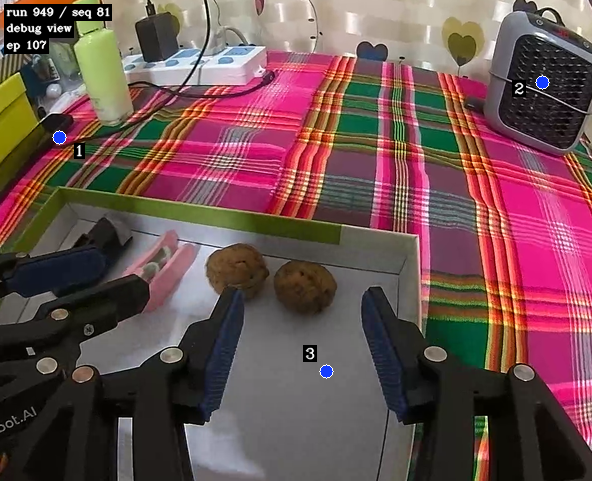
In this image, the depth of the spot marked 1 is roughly 28.4 centimetres.
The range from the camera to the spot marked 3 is 13.7 centimetres.
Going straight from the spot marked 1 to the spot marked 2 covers 52.4 centimetres.
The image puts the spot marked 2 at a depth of 18.5 centimetres.
